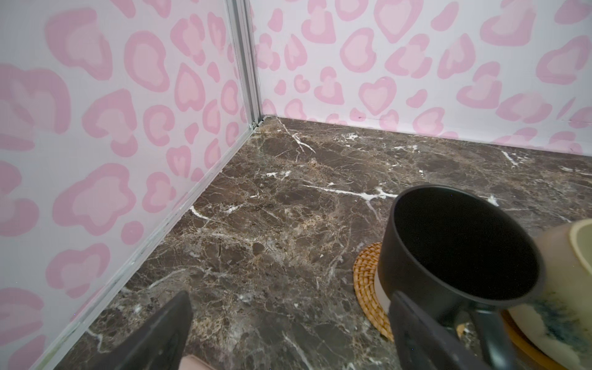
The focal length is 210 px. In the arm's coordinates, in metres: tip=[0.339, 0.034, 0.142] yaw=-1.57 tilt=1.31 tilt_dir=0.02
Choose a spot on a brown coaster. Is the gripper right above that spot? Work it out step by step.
Brown coaster: pixel (367, 261)
Where the gripper would land: (293, 368)
Error right in the image ≈ 0.088 m
Error up in the image ≈ 0.088 m
Image right, in the arm's axes = (cos(yaw), sin(yaw)) = (cos(-1.57), sin(-1.57)) = (0.001, -1.000)
Image up, in the arm's axes = (-sin(yaw), cos(yaw)) = (1.000, 0.001)
Move = error right * image right + error up * image up = 0.088 * (0.001, -1.000) + 0.088 * (1.000, 0.001) = (0.088, -0.088) m
Target = tip + move = (0.339, 0.034) + (0.088, -0.088) = (0.427, -0.054) m
Distance to move = sqrt(0.088^2 + (-0.088)^2) = 0.124 m
Lined up (within 0.02 m)? 0.124 >= 0.02, so no
